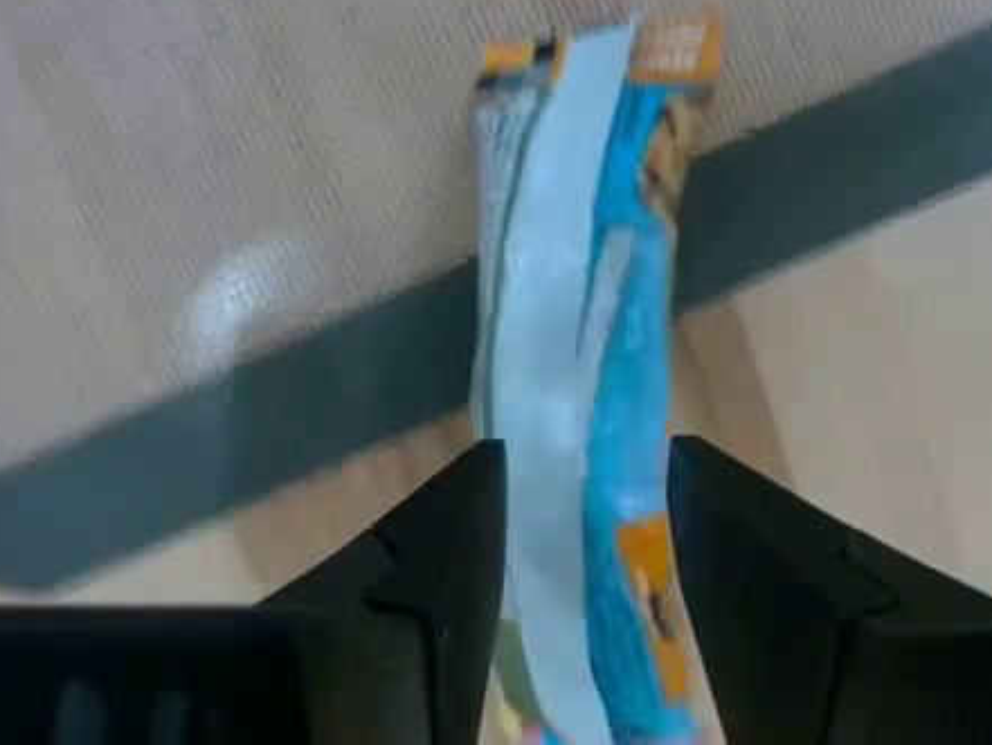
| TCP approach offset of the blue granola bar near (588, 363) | 0.016 m. |
